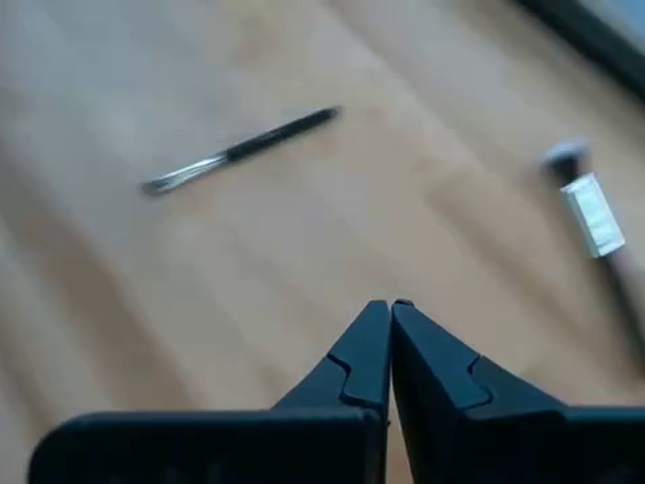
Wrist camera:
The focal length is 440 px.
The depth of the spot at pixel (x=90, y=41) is 0.33 m.
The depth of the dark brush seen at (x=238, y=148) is 0.29 m.
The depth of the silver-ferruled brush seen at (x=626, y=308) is 0.23 m.
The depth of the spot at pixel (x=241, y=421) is 0.04 m.
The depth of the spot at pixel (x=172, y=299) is 0.27 m.
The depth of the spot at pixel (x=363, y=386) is 0.06 m.
